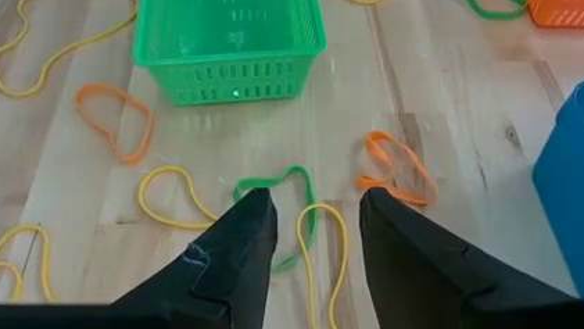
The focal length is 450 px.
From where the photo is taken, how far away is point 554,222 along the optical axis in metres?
0.262

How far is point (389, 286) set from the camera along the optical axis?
0.290 feet

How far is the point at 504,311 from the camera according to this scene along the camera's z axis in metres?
0.057

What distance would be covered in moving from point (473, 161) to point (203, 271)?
25.5 centimetres

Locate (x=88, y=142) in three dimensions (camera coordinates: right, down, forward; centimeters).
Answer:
(-13.2, -1.4, 28.8)

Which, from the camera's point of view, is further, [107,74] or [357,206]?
[107,74]

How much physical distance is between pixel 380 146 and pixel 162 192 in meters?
0.139

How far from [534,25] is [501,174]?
150 mm

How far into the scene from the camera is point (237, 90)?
0.952 ft

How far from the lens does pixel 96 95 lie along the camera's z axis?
1.014 ft

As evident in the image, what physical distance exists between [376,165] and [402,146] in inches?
0.92

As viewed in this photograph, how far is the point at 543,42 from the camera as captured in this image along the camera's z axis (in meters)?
0.345

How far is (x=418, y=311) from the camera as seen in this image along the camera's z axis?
7.6cm

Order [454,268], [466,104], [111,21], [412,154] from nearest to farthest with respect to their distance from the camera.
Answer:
[454,268] < [412,154] < [466,104] < [111,21]

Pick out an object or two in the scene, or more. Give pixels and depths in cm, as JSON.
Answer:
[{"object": "green basket", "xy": [232, 13], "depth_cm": 35.3}]

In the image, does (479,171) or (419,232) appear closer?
(419,232)

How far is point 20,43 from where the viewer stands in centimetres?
33.3

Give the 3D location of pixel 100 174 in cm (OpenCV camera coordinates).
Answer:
(-11.8, 0.6, 27.6)
